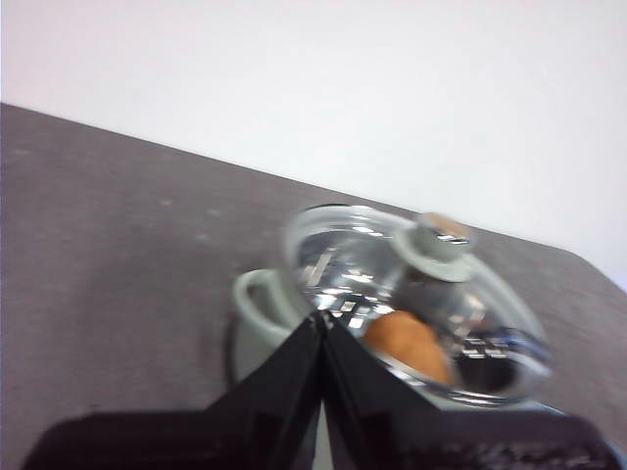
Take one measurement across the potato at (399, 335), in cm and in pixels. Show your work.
Real span ≈ 7.1 cm
Endpoints: (371, 322), (449, 360)
Span in pixels = sqrt((449 - 371)^2 + (360 - 322)^2) = 87 px
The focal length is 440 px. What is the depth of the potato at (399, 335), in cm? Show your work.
Distance = focal length * real span / span in pixels = 440 * 7.1 / 87 = 35.9 cm
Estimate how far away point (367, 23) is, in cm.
72.1
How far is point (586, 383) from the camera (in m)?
0.60
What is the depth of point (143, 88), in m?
0.72
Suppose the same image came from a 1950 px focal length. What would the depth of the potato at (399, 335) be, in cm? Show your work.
Distance = focal length * real span / span in pixels = 1950 * 7.1 / 87 = 159.1 cm
